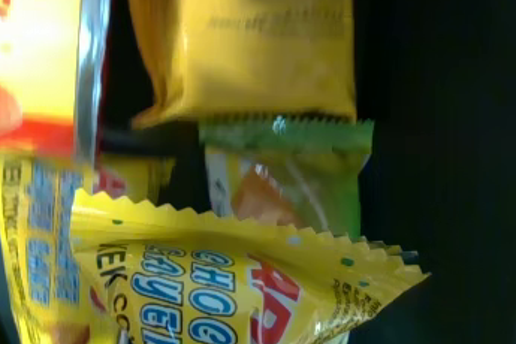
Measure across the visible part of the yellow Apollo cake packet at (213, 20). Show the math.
Actual size ~ 6.3 cm
Endpoints: (133, 20), (352, 20)
Size in the image = 352 - 133 = 219 px
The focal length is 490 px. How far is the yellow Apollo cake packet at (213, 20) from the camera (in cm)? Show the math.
Depth = focal length * actual size / size in the image = 490 * 6.3 / 219 = 14.1 cm
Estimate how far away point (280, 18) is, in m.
0.138
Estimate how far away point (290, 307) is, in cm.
7.1
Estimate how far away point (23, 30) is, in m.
0.084
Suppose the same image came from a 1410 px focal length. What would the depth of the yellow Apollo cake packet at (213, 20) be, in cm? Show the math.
Depth = focal length * actual size / size in the image = 1410 * 6.3 / 219 = 40.6 cm
